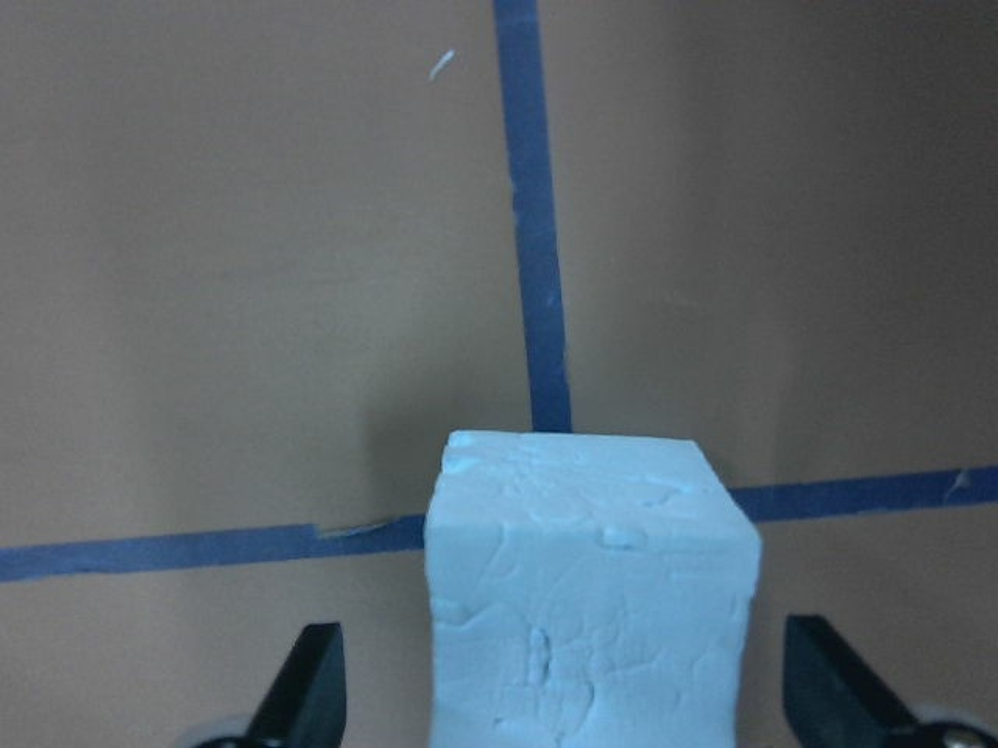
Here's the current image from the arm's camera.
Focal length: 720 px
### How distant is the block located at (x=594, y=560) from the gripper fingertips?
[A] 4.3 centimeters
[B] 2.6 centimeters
[A] 4.3 centimeters

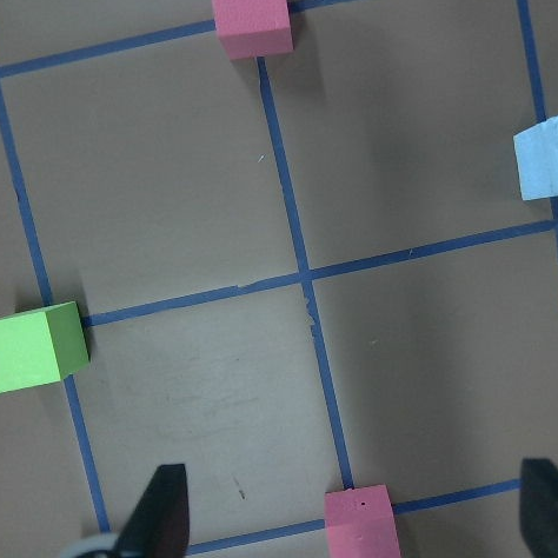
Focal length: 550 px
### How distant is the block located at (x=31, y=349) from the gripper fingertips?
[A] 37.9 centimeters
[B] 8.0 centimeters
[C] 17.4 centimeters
[A] 37.9 centimeters

